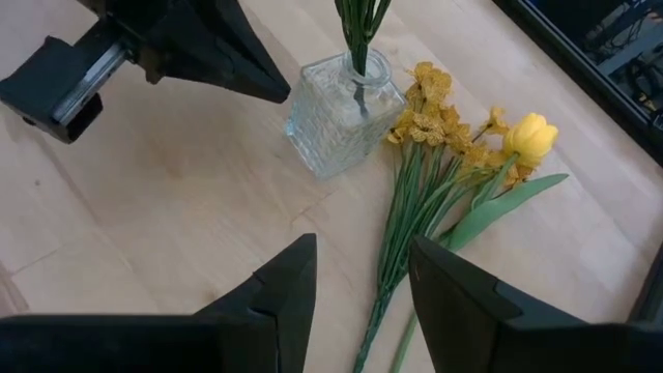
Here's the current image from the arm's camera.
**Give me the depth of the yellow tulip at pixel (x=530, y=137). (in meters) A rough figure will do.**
0.28

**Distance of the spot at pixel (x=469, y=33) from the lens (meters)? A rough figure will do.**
0.40

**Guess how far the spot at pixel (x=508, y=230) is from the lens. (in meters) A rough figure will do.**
0.30

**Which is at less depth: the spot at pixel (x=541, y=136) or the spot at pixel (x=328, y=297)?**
spot at pixel (x=328, y=297)

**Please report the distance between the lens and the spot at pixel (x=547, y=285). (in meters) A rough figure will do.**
0.28

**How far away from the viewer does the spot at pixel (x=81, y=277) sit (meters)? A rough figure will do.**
0.19

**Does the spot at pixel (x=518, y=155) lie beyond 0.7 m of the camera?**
nope

